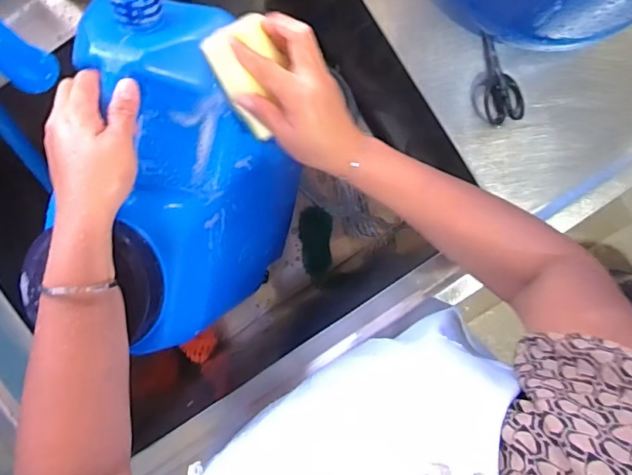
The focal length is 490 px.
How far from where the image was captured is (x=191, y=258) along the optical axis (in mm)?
455

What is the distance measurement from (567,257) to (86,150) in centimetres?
38.7

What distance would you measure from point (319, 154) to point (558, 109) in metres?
0.319

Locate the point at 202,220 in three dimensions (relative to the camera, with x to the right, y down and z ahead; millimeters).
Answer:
(-106, -16, 458)

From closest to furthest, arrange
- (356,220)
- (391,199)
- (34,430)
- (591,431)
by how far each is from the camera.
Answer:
(591,431) → (34,430) → (391,199) → (356,220)

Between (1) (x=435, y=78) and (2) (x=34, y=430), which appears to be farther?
(1) (x=435, y=78)

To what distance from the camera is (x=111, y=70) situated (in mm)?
392

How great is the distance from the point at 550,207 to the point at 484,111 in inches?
5.33

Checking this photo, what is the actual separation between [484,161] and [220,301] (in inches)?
13.11

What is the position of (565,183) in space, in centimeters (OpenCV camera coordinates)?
(29.1, -6.2, 57.0)

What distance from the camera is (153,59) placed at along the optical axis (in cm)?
39.7

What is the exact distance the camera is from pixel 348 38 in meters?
0.890

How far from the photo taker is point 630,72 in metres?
0.592

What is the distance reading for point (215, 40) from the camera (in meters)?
0.402

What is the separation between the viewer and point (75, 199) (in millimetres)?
369

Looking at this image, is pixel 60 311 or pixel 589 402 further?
pixel 60 311

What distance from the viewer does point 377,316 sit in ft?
1.865

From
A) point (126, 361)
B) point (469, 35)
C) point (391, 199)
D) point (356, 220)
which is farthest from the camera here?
point (356, 220)

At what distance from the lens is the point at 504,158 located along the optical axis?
1.839ft

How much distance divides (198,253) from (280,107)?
154 mm

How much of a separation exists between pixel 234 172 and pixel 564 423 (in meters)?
0.347

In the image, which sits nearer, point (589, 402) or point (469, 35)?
point (589, 402)

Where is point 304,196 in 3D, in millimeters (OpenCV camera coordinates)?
(-22, -77, 918)
